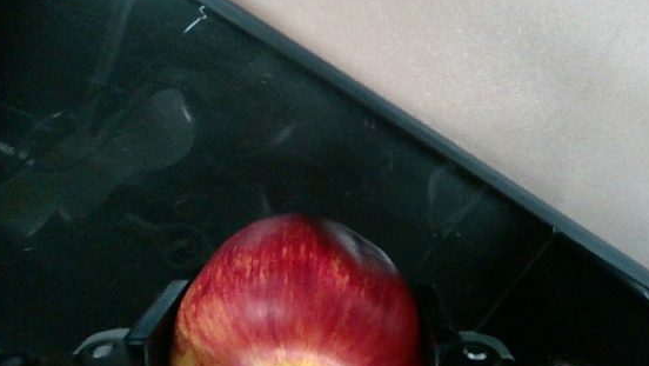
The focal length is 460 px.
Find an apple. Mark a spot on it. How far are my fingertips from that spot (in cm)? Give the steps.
Where the fingertips would meet: pixel (302, 315), depth ~ 16.4 cm
Apple: pixel (299, 328), depth ~ 11.2 cm
Forward = object depth - fingertip depth = 11.2 - 16.4 = -5.2 cm
Right of the fingertips ~ 0.3 cm
Down from the fingertips ~ -1.6 cm
Straight-line distance = sqrt(forward**2 + right**2 + down**2) = sqrt((-5.2)**2 + 0.3**2 + (-1.6)**2) = 5.4 cm
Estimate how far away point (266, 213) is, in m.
0.217
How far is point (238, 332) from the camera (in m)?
0.112
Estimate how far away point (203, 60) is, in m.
0.200
